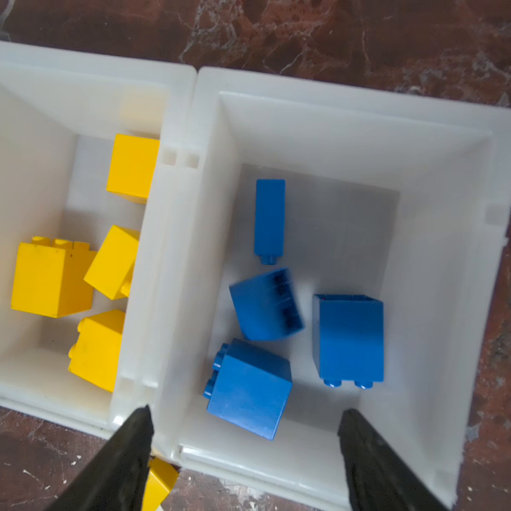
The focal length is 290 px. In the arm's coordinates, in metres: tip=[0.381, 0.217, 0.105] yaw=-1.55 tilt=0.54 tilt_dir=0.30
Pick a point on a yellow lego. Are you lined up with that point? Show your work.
Yellow lego: pixel (52, 291)
Spot straight below the gripper: (258, 361)
Gap right in the picture ≈ -0.121 m
Gap up in the picture ≈ 0.035 m
Picture right, in the arm's axes = (cos(yaw), sin(yaw)) = (cos(-1.55), sin(-1.55)) = (0.021, -1.000)
Picture up, in the arm's axes = (-sin(yaw), cos(yaw)) = (1.000, 0.021)
Move = gap right * picture right + gap up * picture up = -0.121 * (0.021, -1.000) + 0.035 * (1.000, 0.021) = (0.032, 0.122) m
New position = tip + move = (0.381, 0.217) + (0.032, 0.122) = (0.413, 0.339) m
Distance to move = sqrt(0.032^2 + 0.122^2) = 0.126 m
Lined up (within 0.02 m)? 0.126 >= 0.02, so no
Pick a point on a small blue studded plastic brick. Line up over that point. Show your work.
Small blue studded plastic brick: pixel (347, 316)
Spot straight below the gripper: (258, 361)
Gap right in the picture ≈ 0.047 m
Gap up in the picture ≈ 0.024 m
Picture right, in the arm's axes = (cos(yaw), sin(yaw)) = (cos(-1.55), sin(-1.55)) = (0.021, -1.000)
Picture up, in the arm's axes = (-sin(yaw), cos(yaw)) = (1.000, 0.021)
Move = gap right * picture right + gap up * picture up = 0.047 * (0.021, -1.000) + 0.024 * (1.000, 0.021) = (0.025, -0.046) m
New position = tip + move = (0.381, 0.217) + (0.025, -0.046) = (0.406, 0.171) m
Distance to move = sqrt(0.025^2 + (-0.046)^2) = 0.052 m
Already lined up (within 0.02 m)? 0.052 >= 0.02, so no
